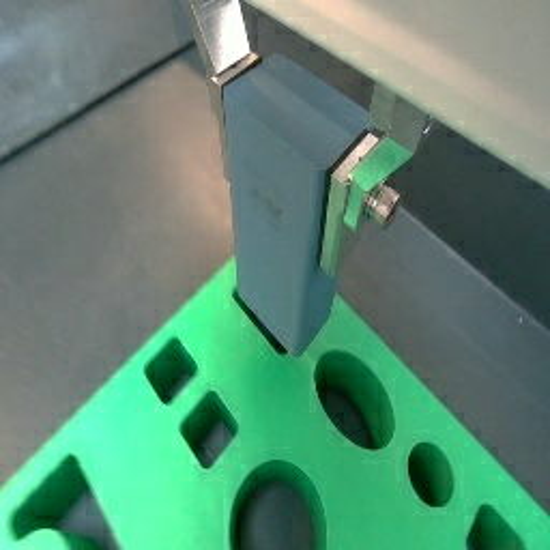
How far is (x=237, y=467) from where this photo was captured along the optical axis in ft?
0.638

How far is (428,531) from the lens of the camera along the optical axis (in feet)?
0.597

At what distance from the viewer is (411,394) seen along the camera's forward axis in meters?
0.215

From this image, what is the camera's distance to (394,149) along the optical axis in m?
0.108

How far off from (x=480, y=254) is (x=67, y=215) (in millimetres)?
402

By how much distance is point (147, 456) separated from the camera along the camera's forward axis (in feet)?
0.642

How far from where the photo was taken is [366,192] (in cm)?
10.3

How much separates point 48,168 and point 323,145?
368 millimetres

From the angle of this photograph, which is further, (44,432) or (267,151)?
(44,432)

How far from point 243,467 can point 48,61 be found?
407mm

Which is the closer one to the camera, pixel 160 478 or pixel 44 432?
pixel 160 478

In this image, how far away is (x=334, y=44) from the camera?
0.082 meters

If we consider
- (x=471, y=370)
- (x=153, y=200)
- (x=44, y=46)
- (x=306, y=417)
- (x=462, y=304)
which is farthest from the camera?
(x=44, y=46)

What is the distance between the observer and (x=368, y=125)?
11.6 cm

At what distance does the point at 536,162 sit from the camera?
2.53 inches

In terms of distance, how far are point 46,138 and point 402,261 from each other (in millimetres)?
410

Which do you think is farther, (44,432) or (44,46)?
(44,46)

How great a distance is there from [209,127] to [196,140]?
0.022 meters

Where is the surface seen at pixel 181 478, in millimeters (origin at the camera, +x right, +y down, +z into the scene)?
(-50, 88, 191)

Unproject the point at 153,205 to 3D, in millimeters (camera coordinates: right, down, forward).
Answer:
(-119, -54, 345)

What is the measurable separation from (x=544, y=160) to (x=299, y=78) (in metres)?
0.087

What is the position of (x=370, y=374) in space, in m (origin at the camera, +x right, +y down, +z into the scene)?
(0.068, 0.051, 0.225)

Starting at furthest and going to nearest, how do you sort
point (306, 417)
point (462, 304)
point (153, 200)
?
point (153, 200) > point (462, 304) > point (306, 417)
